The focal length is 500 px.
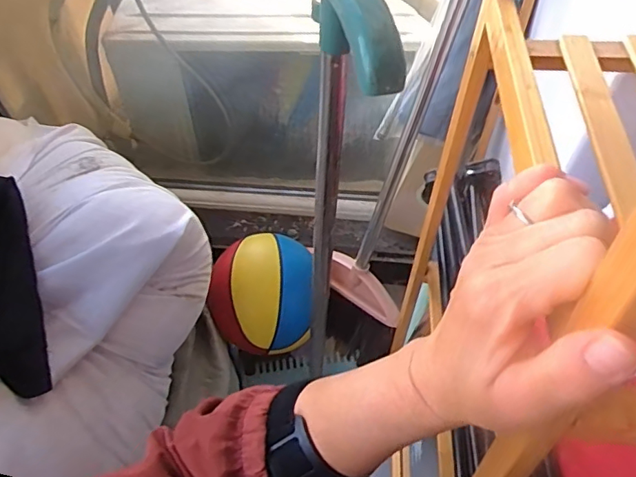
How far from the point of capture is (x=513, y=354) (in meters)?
0.197

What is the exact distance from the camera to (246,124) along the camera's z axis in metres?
1.102

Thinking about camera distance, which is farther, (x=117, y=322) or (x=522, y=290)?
(x=117, y=322)

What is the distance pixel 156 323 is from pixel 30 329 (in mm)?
157

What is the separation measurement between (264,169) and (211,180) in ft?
0.398

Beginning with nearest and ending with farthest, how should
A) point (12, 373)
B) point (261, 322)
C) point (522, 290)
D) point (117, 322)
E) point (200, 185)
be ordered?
point (522, 290) < point (12, 373) < point (117, 322) < point (261, 322) < point (200, 185)

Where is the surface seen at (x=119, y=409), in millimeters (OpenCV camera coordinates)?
(-241, 207, 598)

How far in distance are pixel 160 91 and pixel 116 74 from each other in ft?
0.364

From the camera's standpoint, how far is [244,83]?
104.0 centimetres

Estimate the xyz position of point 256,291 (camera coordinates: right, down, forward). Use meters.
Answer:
(-0.098, 0.084, 0.796)

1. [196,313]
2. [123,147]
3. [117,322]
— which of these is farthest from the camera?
[123,147]

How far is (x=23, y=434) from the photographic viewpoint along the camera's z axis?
52.8 centimetres

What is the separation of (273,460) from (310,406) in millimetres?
36

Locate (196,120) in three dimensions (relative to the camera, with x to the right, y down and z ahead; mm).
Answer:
(-266, -259, 1086)

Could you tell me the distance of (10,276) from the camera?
52.5cm

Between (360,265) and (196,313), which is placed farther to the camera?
(360,265)

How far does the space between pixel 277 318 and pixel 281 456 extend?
0.507 m

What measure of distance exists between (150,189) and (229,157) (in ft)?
1.511

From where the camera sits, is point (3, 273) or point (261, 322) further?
point (261, 322)

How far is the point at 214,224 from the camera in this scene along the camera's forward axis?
100.7 cm

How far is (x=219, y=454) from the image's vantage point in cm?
29.0

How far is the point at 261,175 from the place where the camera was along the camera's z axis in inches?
44.89

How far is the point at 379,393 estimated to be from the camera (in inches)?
10.11
